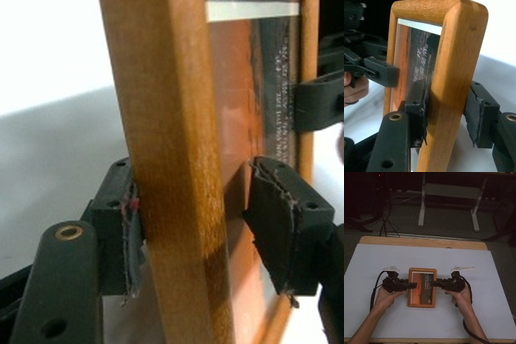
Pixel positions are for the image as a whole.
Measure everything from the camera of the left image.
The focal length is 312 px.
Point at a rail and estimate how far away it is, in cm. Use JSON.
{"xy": [174, 143], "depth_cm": 7.3}
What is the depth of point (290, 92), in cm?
15.0
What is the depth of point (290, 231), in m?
0.075
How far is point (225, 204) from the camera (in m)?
0.095
